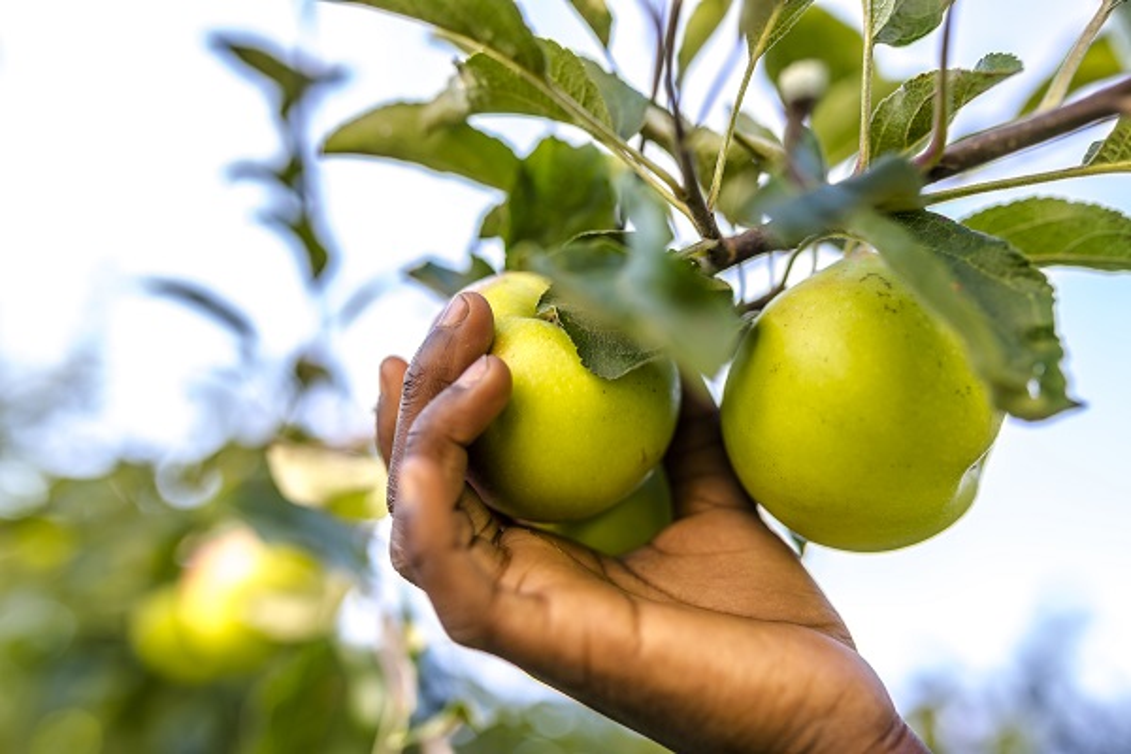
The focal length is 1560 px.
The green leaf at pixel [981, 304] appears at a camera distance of 0.397 metres.
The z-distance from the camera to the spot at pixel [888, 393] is 0.461 metres.
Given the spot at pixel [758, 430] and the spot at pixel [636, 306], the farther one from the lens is the spot at pixel [758, 430].
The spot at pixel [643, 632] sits 0.458 metres from the camera.
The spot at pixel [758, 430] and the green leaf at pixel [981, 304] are 0.108 metres apart.
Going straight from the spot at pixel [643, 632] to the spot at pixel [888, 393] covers 0.101 metres.
